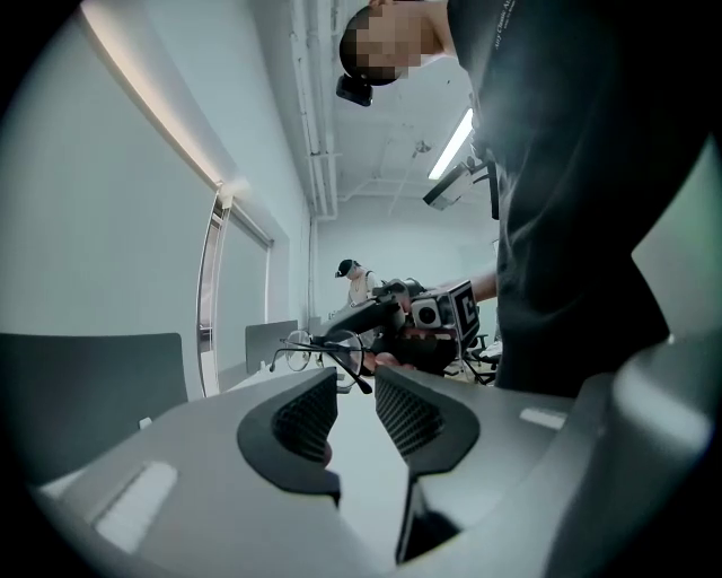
[request] Tell me how far into the scene point (406, 263) sits, measured from the camera. (in m) Format: JSON
[reply] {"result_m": 2.40}
[request] What's the camera's distance to point (406, 333) in m? Format: JSON
[reply] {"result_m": 0.20}
[request] how far between point (239, 224) and point (362, 167)
(in m) Format: JSON
[reply] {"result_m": 1.58}
[request] Is point (460, 256) out past 1m from the camera? Format: JSON
[reply] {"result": true}
[request] Estimate the distance between the camera and point (306, 204). (in m) Format: JSON
[reply] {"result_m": 2.08}
[request] Tell me the distance from the viewpoint to point (239, 224). (in m) Format: JSON
[reply] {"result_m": 0.93}
